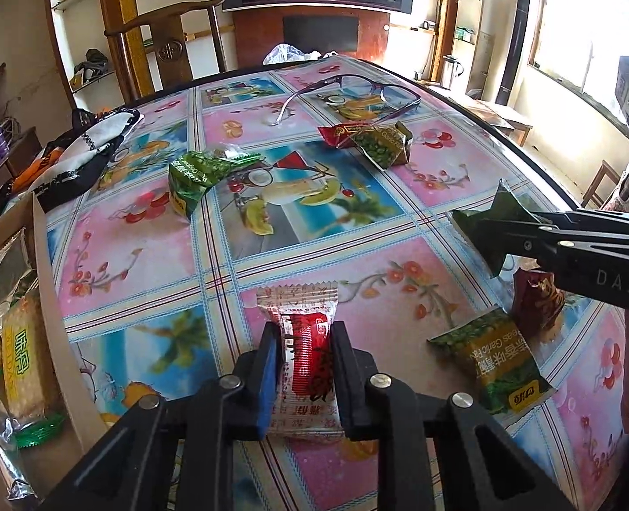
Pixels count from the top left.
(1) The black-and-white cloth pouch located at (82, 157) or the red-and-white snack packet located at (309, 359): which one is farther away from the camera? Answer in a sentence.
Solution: Between the black-and-white cloth pouch located at (82, 157) and the red-and-white snack packet located at (309, 359), the one lying at greater depth is the black-and-white cloth pouch.
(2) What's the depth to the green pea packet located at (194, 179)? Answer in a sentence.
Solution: The green pea packet located at (194, 179) appears at a camera distance of 173 mm.
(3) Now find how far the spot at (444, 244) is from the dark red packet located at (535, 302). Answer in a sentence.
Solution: The dark red packet located at (535, 302) and the spot at (444, 244) sit about 78 mm from each other.
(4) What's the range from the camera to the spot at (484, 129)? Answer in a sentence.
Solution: From the viewpoint of this photo, the spot at (484, 129) is 294 mm away.
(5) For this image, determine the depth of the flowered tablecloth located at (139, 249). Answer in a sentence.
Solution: The distance between the lens and the flowered tablecloth located at (139, 249) is 166 mm.
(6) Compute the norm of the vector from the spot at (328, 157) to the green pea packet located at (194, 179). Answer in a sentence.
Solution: Measured in 3D, the distance from the spot at (328, 157) to the green pea packet located at (194, 179) is 121 mm.
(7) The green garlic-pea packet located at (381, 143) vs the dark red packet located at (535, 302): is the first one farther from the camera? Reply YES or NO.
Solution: YES.
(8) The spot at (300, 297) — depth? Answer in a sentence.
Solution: The camera sees the spot at (300, 297) at a depth of 123 mm.
